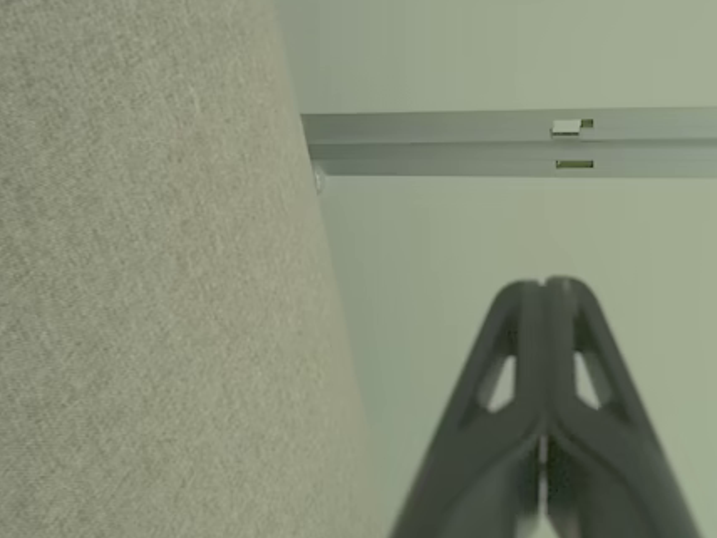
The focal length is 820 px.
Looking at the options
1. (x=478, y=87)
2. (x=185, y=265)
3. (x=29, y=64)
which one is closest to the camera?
(x=29, y=64)

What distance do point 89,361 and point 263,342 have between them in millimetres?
117

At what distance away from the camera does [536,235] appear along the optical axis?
0.750 metres

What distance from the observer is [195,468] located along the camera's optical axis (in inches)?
12.07

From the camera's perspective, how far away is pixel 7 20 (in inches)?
8.74

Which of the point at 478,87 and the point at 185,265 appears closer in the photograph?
the point at 185,265

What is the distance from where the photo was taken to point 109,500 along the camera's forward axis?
0.262 metres

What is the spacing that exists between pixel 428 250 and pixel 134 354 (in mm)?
546

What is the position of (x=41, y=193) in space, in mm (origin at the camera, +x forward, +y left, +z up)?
(234, 82, 20)

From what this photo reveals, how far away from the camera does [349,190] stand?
0.790 m

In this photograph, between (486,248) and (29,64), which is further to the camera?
(486,248)

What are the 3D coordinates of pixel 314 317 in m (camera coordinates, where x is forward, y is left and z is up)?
(0.428, 0.021, -0.025)

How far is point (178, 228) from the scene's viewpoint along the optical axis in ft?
0.987

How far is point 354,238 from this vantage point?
0.821 m

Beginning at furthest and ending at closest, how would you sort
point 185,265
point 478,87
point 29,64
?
point 478,87, point 185,265, point 29,64

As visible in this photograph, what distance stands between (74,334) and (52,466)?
0.036 meters

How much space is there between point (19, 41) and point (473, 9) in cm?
47.3

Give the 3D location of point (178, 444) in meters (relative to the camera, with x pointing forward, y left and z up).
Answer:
(0.298, 0.060, -0.061)

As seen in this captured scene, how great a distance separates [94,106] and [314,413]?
21.3 centimetres

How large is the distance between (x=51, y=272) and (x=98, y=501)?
0.069 metres

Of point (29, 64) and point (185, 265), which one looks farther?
point (185, 265)

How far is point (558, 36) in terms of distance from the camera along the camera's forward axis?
2.066 ft

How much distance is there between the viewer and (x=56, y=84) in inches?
9.44
